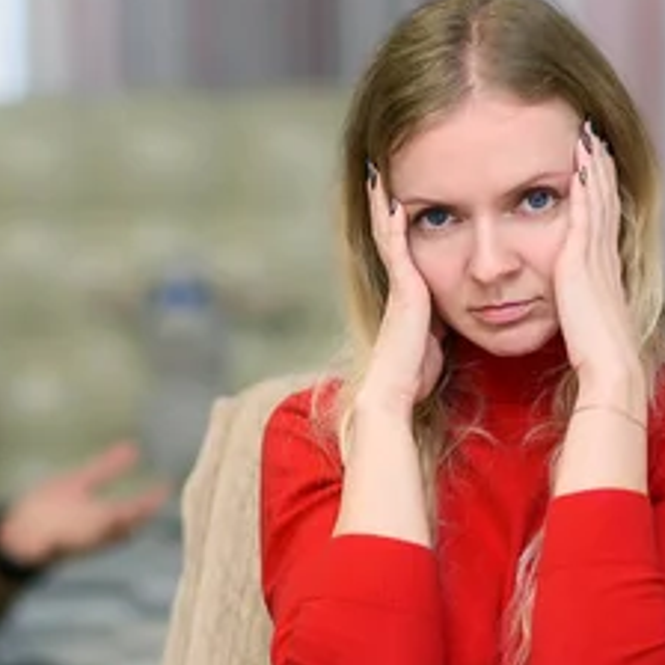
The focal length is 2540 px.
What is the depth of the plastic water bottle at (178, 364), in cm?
391.8
